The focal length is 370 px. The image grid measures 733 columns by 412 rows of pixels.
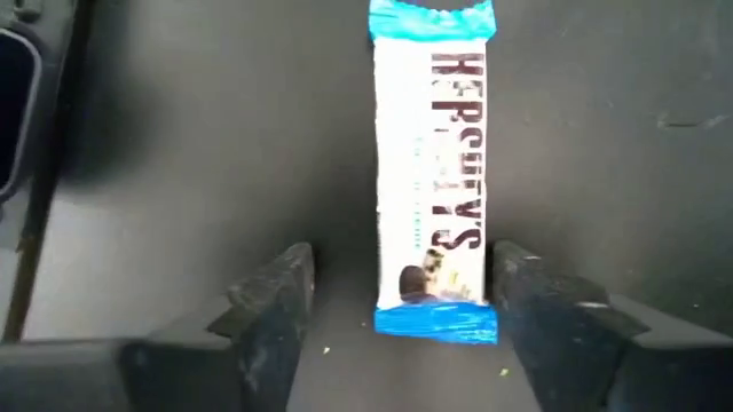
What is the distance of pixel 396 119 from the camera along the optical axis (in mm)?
99

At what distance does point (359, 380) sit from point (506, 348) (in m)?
0.045

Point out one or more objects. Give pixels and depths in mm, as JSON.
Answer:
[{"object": "white-and-blue candy bar", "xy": [433, 172], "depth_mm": 100}]

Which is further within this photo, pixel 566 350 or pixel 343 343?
pixel 343 343

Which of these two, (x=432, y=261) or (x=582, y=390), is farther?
(x=432, y=261)

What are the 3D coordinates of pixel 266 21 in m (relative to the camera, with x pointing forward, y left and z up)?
(0.101, 0.027, 0.050)

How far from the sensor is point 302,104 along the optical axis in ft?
0.337

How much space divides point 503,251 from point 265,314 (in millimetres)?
64

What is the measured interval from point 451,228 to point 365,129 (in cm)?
3.6

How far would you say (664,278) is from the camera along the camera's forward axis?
0.108 m

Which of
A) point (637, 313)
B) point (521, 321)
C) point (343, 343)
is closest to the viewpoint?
point (637, 313)

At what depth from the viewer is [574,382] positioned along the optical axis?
7.1cm

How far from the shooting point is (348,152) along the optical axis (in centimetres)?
10.4

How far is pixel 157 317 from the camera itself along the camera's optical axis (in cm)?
10.8

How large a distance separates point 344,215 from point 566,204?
0.063 meters

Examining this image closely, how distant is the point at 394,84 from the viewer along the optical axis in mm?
99

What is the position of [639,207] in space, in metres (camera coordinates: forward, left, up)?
(0.106, -0.078, -0.001)

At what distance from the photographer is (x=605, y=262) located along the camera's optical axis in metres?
0.107
